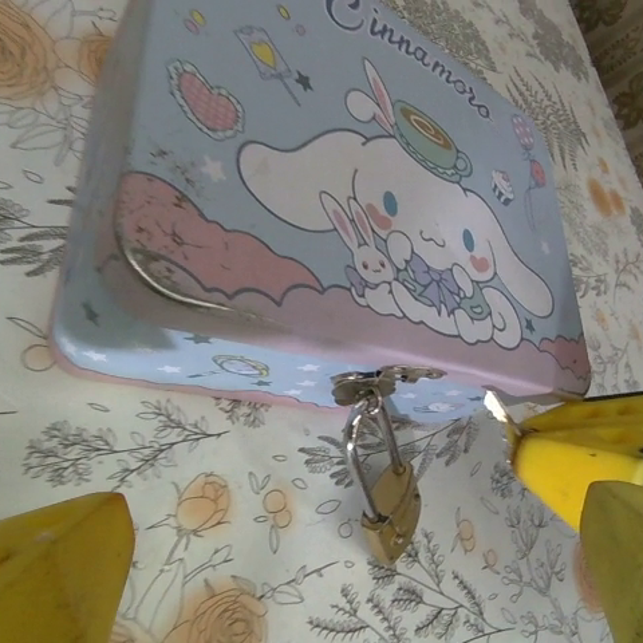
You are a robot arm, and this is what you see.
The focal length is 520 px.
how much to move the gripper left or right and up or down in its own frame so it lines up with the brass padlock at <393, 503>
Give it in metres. 0.015 metres to the right; 0.072 metres down
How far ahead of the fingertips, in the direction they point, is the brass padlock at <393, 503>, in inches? ~2.9 inches
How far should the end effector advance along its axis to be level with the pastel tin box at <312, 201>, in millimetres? ~61 millimetres
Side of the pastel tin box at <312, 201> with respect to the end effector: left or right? left
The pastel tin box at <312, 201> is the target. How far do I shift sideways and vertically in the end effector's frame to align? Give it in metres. 0.010 metres to the left; 0.042 metres up
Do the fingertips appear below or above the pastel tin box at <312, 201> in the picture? below
